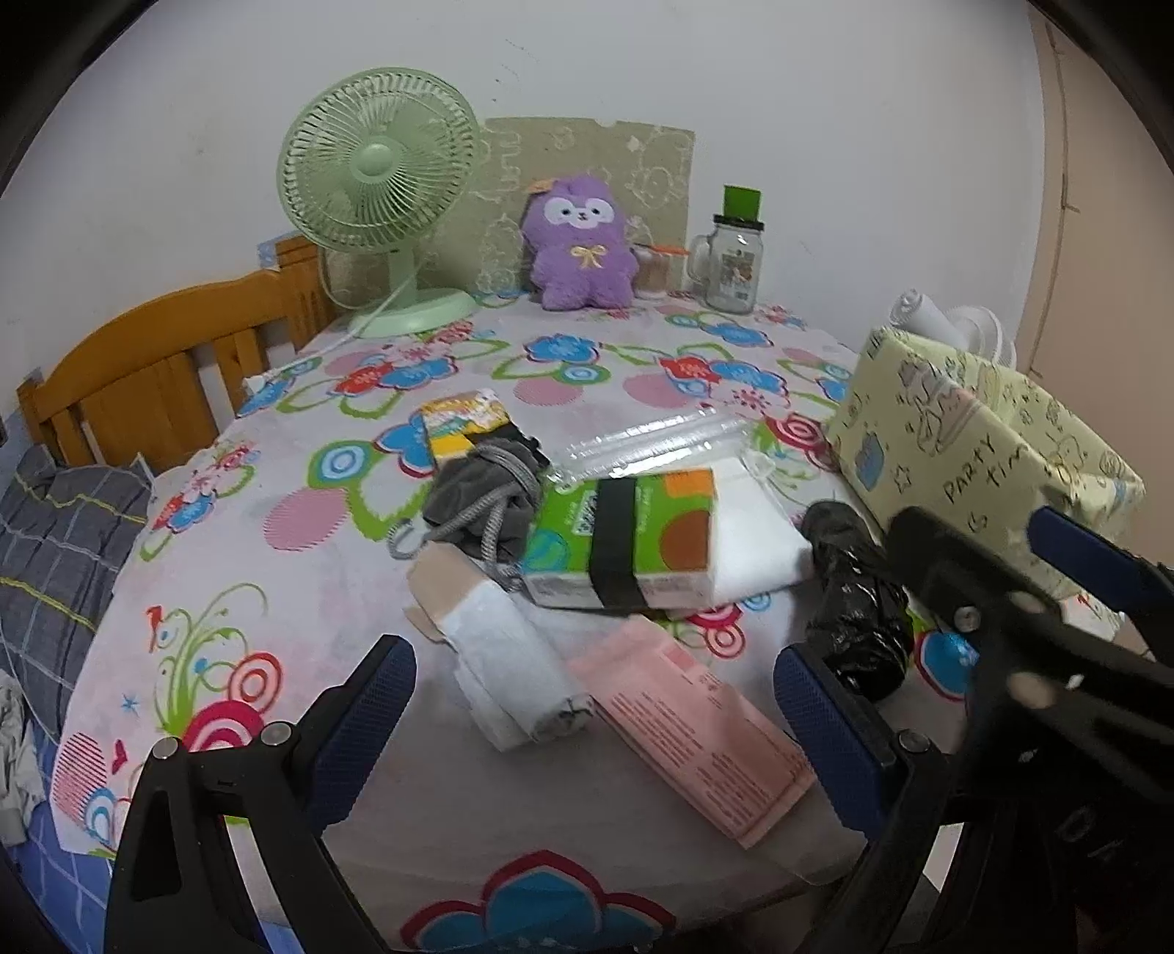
Operator: If I'm looking through this camera, how far away is the white roll at (x=514, y=676)?
A. 14.5 cm B. 8.3 cm C. 44.9 cm D. 25.5 cm
Robot: A.
Operator: What would you say the width of the tissue box at (x=624, y=536) is?
A. 4.2 cm B. 7.1 cm
Robot: B.
Operator: I need to know which of the tissue box at (x=624, y=536) and the pink packet at (x=698, y=734) is farther from the camera.
A. the pink packet B. the tissue box
Robot: B.
Operator: Find the depth of the flowered tablecloth at (x=309, y=514).
A. 10.6 cm B. 22.3 cm
Robot: B.
